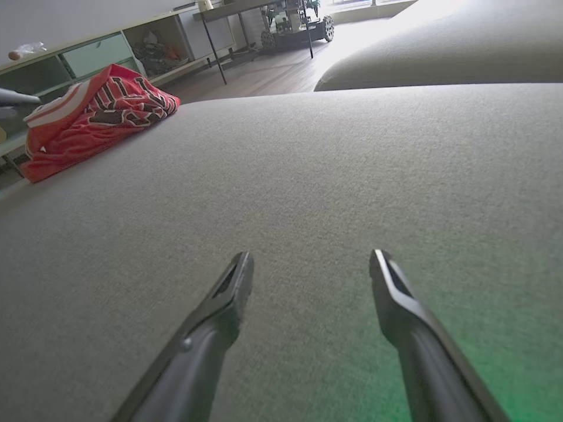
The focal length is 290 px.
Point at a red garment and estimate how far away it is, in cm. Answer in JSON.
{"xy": [109, 106], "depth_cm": 36.2}
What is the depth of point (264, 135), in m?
0.27
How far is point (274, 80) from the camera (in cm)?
184.3
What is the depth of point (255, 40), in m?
2.53
